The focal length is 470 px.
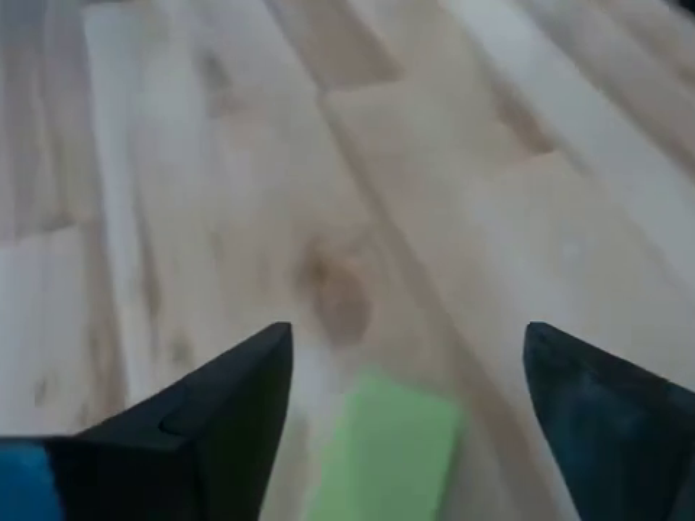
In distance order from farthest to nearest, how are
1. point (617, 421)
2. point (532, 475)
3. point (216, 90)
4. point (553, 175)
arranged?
point (216, 90), point (553, 175), point (532, 475), point (617, 421)

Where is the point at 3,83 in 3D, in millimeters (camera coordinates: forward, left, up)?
(204, 145, 75)

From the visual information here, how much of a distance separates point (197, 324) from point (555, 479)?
0.363 ft

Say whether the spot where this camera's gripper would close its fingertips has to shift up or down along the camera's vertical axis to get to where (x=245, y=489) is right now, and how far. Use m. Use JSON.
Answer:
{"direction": "down", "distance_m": 0.018}

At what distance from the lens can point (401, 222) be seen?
169 mm

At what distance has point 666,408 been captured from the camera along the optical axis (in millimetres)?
64

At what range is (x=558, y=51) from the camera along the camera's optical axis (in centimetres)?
23.4

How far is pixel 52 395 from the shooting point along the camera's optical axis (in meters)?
0.132

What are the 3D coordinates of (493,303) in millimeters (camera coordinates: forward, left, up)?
(151, -48, -14)

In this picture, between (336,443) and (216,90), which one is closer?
(336,443)

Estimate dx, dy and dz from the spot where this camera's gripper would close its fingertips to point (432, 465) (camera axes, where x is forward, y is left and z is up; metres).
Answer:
(0.010, -0.006, -0.033)

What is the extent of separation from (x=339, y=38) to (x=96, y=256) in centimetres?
15.3

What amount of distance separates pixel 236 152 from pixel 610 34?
21.0cm

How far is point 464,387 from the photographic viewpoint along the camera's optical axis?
0.444 ft

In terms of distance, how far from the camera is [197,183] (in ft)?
0.579

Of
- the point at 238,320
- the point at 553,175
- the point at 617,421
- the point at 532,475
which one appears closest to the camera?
the point at 617,421

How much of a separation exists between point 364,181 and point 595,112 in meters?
0.117

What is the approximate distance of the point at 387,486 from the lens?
11.7 centimetres

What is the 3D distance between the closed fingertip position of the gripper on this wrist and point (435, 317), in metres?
0.041

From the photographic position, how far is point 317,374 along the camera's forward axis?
0.137 meters

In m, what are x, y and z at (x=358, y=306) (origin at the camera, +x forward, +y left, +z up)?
(0.149, -0.004, -0.014)

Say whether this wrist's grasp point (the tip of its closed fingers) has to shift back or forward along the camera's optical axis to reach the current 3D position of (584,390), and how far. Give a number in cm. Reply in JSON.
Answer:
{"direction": "back", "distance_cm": 2.9}

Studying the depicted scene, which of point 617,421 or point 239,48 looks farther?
point 239,48

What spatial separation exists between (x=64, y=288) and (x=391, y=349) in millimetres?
104

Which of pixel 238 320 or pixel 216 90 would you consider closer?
pixel 238 320

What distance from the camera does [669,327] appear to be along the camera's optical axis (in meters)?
0.147

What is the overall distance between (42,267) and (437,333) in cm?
12.8
